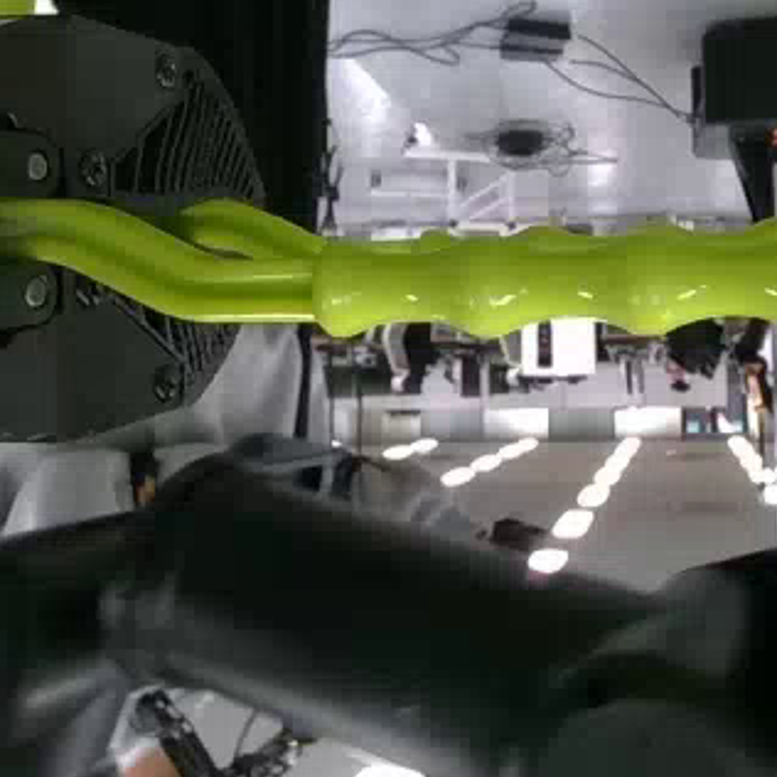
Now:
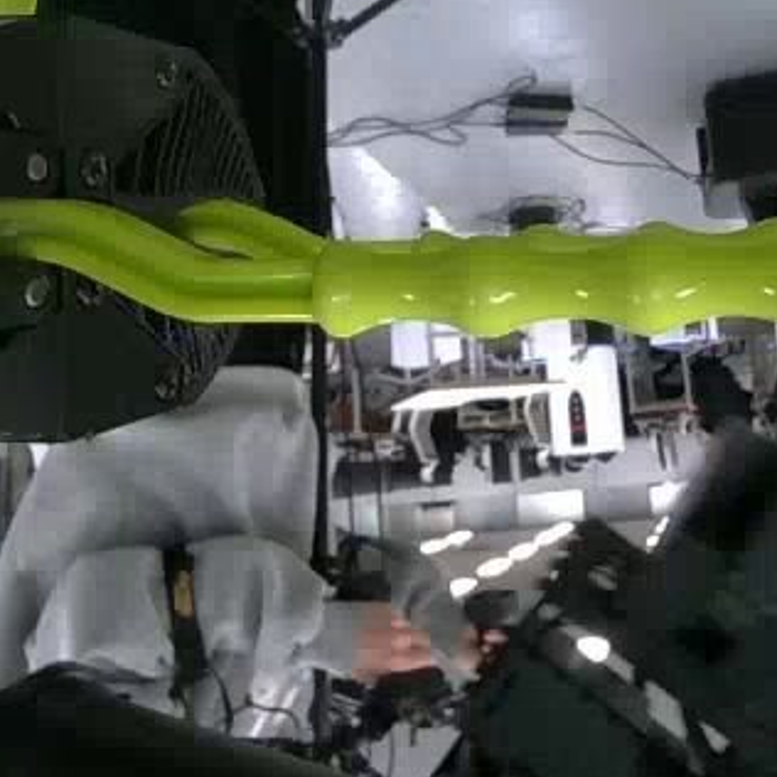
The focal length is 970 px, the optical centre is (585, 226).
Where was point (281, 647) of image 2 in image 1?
hidden
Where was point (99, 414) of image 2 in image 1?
on the gripper
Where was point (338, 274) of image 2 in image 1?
moved
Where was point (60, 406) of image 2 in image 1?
on the gripper
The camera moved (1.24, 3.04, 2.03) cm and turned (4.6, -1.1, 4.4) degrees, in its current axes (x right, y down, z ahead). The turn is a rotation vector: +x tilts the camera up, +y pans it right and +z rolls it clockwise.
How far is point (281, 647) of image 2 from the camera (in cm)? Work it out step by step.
Same point in image 1: hidden, so can't triangulate
Depth by eye ≈ 120.5 cm
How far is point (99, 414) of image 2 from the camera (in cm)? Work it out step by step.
Same point in image 1: it moves with the camera, so can't triangulate
Depth by eye ≈ 15.7 cm
